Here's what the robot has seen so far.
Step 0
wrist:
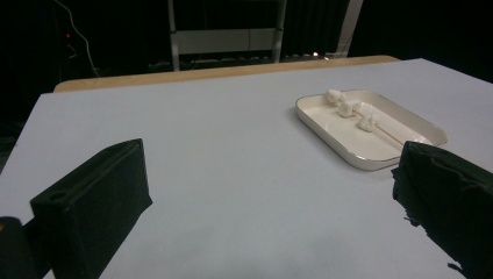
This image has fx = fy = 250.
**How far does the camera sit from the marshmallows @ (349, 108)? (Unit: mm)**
Approximately 364 mm.

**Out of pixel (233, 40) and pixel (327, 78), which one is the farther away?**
Pixel (233, 40) is further away.

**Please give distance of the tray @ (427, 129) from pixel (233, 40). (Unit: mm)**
They're about 1633 mm apart.

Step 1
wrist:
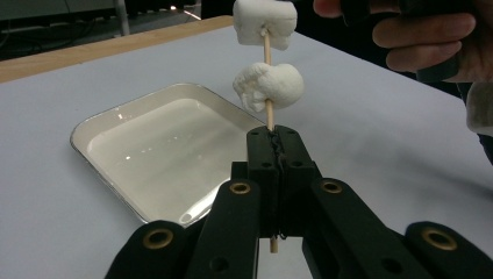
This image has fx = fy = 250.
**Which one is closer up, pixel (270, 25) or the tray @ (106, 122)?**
Pixel (270, 25), by the look of it.

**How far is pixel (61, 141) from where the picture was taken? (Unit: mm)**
236 mm.

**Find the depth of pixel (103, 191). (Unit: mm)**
Pixel (103, 191) sits about 204 mm away.

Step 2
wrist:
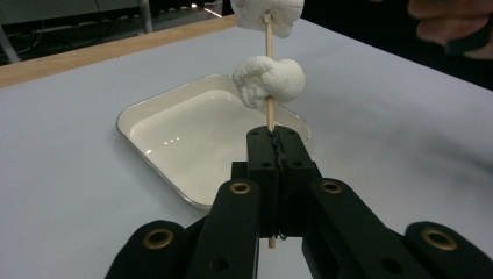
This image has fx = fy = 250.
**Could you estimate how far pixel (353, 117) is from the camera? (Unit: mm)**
Estimated at 313 mm.

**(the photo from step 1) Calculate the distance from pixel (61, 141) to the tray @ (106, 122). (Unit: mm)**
Approximately 43 mm.

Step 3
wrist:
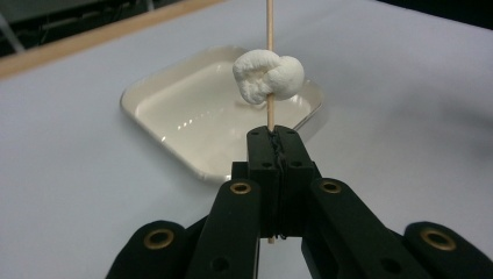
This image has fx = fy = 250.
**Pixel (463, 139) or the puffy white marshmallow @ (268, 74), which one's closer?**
The puffy white marshmallow @ (268, 74) sits closer.

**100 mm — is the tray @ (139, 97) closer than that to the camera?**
nope

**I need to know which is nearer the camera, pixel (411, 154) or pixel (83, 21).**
Pixel (411, 154) sits closer.

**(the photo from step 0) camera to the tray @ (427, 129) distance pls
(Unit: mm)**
326 mm or so.

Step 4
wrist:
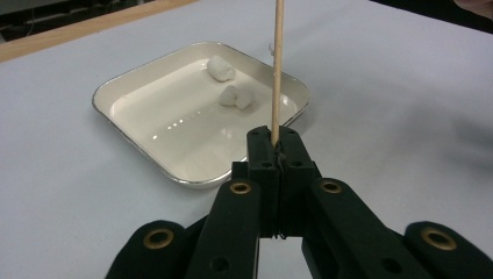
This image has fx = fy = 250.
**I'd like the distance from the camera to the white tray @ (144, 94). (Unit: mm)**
The white tray @ (144, 94) sits about 245 mm away.

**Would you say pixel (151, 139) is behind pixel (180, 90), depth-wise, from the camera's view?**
nope

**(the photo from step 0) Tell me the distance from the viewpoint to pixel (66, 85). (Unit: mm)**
Somewhere near 442 mm.

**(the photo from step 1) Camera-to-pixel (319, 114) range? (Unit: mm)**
Roughly 327 mm.

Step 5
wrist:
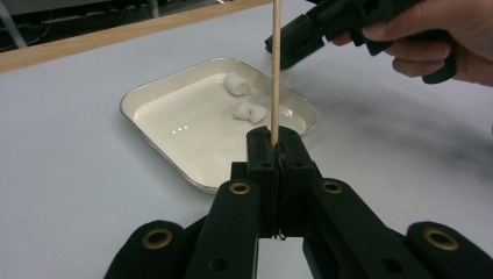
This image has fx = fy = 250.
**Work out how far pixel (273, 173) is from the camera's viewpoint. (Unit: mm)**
The depth is 78 mm.

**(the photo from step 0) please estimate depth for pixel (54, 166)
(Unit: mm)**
Around 248 mm.

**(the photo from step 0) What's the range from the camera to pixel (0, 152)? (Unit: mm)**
1093 mm from the camera.

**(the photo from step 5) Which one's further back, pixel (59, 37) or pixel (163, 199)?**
Pixel (59, 37) is further away.

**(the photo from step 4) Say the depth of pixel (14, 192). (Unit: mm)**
Close to 172 mm.

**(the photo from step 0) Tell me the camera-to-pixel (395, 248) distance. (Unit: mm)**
Approximately 198 mm.

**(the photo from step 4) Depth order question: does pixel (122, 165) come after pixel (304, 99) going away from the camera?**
nope

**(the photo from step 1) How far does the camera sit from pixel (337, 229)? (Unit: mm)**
It's about 54 mm away.

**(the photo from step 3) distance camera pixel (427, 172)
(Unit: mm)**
204 mm.

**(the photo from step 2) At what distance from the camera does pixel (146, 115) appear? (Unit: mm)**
It's roughly 268 mm from the lens.

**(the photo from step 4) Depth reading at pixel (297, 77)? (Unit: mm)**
Estimated at 278 mm.

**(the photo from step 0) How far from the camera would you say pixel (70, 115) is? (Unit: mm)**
It's about 323 mm away.

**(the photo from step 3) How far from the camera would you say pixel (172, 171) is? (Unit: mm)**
It's about 201 mm away.

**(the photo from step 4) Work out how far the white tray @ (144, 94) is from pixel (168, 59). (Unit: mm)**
roughly 47 mm

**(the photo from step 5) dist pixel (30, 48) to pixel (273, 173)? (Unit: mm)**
It's about 444 mm.

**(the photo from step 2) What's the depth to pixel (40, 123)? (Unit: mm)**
I'd say 250 mm.

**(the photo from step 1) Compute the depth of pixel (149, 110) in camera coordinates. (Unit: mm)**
Roughly 279 mm.

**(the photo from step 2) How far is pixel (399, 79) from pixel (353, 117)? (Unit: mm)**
roughly 161 mm

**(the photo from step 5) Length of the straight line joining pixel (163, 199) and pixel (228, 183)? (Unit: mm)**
I get 131 mm.

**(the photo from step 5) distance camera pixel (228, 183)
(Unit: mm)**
It's roughly 76 mm from the lens.

